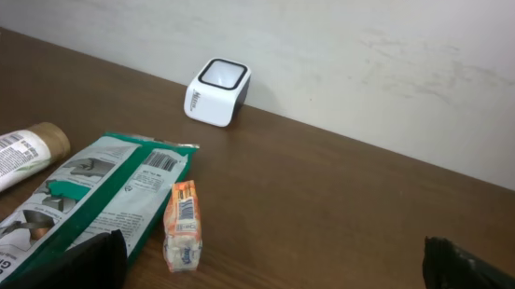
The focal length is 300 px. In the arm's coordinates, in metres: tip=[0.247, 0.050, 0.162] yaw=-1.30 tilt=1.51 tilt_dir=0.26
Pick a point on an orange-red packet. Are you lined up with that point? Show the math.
Orange-red packet: pixel (182, 246)
Where the gripper would land if lowered straight down: below the picture
Gap right in the picture ≈ -0.048 m
Gap up in the picture ≈ 0.118 m
Picture right, in the arm's axes = (cos(yaw), sin(yaw)) = (cos(-1.30), sin(-1.30)) = (0.267, -0.964)
Picture up, in the arm's axes = (-sin(yaw), cos(yaw)) = (0.964, 0.267)
Move = gap right × picture right + gap up × picture up = -0.048 × (0.267, -0.964) + 0.118 × (0.964, 0.267) = (0.101, 0.078) m
Target = tip + move = (0.247, 0.050) + (0.101, 0.078) = (0.348, 0.128) m
Length of the move = √(0.101² + 0.078²) = 0.128 m
Lined up (within 0.02 m)? 0.128 ≥ 0.02, so no
